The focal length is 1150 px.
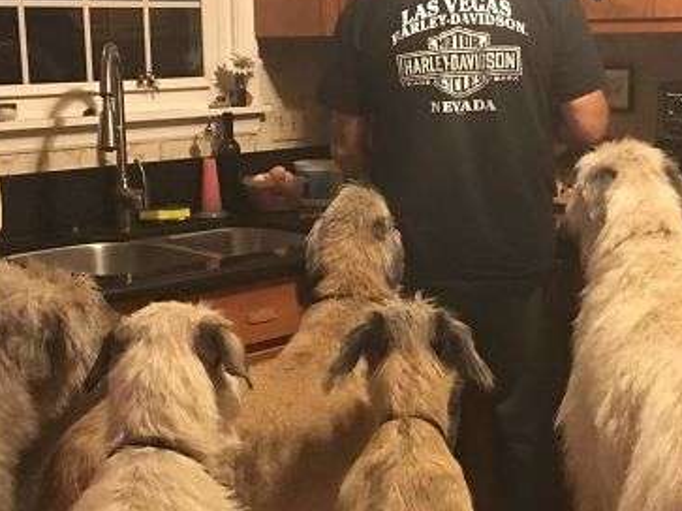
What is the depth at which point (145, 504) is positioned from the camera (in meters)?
1.66

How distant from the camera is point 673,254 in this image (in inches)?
93.6

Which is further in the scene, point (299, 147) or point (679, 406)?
point (299, 147)

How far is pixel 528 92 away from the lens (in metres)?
2.95

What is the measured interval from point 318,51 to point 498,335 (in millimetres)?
1572

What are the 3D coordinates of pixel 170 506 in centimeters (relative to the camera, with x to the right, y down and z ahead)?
(-25, 37, 167)

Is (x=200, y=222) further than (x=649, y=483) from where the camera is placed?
Yes

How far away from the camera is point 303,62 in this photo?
163 inches

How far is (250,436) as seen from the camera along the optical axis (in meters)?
2.34

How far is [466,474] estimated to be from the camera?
3178 mm

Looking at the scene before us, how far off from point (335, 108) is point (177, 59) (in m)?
1.03

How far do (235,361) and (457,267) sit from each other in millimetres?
1179

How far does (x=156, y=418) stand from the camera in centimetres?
180

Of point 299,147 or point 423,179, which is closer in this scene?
point 423,179

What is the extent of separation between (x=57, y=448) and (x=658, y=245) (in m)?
1.28

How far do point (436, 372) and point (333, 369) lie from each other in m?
0.21

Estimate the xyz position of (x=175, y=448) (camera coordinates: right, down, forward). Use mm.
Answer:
(-260, 302, 1794)

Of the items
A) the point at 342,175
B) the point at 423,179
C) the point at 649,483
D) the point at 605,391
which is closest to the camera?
the point at 649,483

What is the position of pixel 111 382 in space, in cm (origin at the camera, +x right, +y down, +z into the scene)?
(-37, 21, 187)

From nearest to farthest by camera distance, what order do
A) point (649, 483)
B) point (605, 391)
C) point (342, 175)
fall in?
point (649, 483), point (605, 391), point (342, 175)

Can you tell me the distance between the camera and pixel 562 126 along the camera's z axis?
3.10 metres

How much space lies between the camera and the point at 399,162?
9.95ft

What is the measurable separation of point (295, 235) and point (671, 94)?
122 cm
